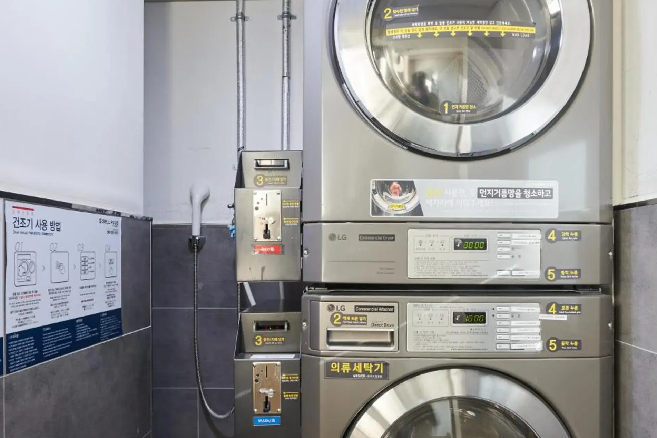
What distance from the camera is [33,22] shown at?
104cm

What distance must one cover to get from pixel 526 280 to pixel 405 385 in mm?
352

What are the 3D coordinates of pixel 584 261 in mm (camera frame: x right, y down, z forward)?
(561, 94, 974)

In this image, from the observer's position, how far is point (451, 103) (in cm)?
104

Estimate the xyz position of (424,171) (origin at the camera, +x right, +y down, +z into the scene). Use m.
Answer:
(0.21, -0.10, 1.01)

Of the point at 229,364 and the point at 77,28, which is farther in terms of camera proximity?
the point at 229,364

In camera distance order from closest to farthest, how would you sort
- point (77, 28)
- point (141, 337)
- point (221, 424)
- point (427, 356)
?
point (427, 356), point (77, 28), point (141, 337), point (221, 424)

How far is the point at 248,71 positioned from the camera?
1976 millimetres

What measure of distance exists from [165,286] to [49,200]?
0.89 meters

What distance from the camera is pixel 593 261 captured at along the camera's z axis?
0.97m

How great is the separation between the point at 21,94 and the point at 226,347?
1164 millimetres

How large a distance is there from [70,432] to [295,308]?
0.61 m

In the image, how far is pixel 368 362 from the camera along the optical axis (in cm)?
98

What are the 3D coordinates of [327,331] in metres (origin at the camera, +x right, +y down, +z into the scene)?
(0.00, 0.25, 1.01)

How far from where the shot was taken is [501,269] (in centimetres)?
98

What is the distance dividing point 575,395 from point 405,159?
0.63 m

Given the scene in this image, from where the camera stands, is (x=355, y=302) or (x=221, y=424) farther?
(x=221, y=424)

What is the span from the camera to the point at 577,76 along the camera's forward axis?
998 millimetres

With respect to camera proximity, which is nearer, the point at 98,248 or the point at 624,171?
the point at 624,171

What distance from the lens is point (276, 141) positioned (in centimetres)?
194

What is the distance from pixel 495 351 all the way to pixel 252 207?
2.26ft

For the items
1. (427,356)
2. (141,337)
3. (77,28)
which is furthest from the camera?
(141,337)

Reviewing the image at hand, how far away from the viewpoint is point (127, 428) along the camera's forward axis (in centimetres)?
132
